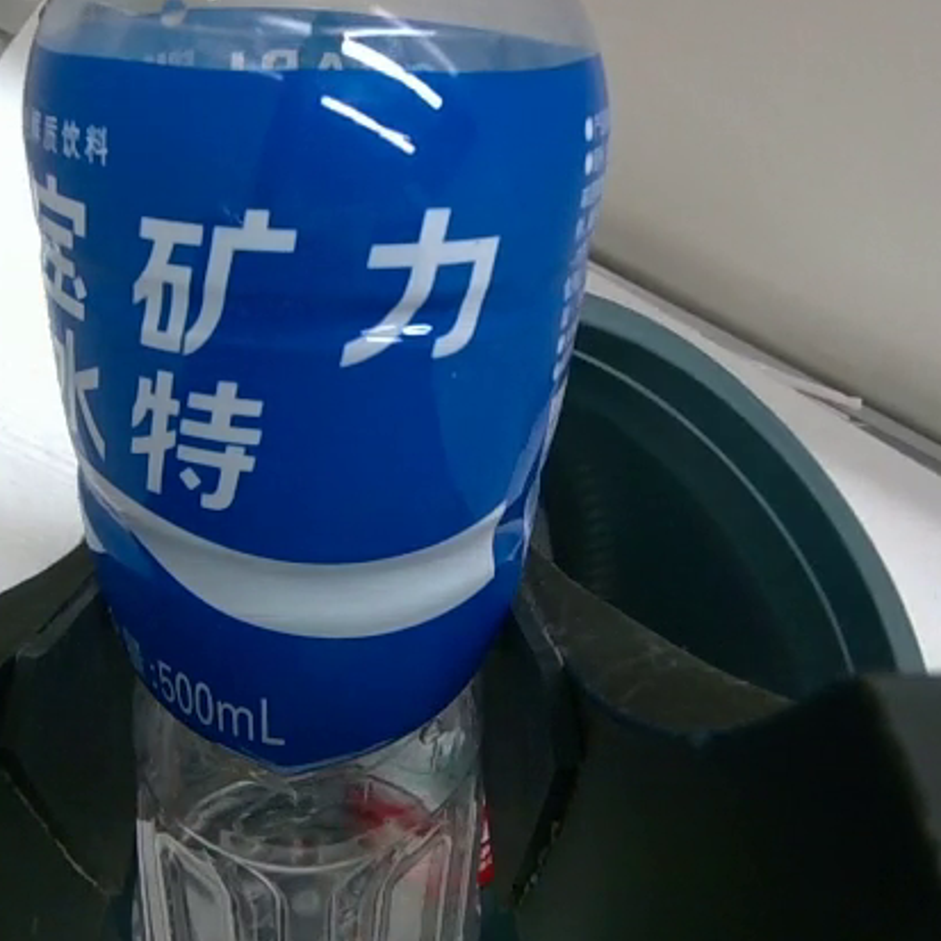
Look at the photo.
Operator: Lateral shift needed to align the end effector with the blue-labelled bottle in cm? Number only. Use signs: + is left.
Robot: -0.3
